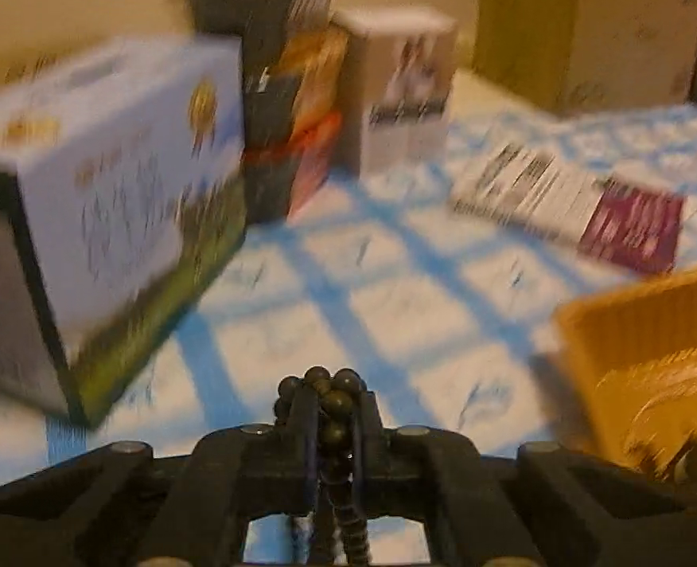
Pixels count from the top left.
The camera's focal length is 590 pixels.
- So how far away from us is the surface at (x=567, y=285) in this picture? (in m) Answer in a sentence.
- The camera is 0.532 meters from the surface at (x=567, y=285).
- Check which of the surface at (x=258, y=472) and the surface at (x=339, y=27) is farther from the camera. Answer in a sentence.
- The surface at (x=339, y=27) is more distant.
- Could you estimate how far the surface at (x=623, y=108) is from the camera? (in m) Answer in a sentence.
- It's about 0.970 meters away.
